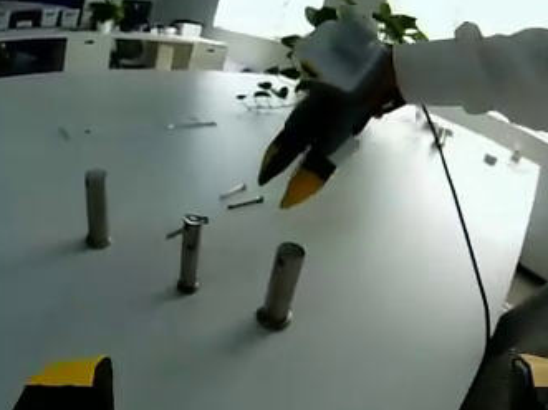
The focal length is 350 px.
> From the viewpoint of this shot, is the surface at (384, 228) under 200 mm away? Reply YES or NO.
NO
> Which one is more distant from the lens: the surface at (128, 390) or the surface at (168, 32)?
the surface at (168, 32)
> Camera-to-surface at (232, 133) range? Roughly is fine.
630 mm
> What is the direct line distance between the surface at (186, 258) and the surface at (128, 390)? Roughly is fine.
104 mm
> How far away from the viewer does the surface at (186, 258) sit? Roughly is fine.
247 mm
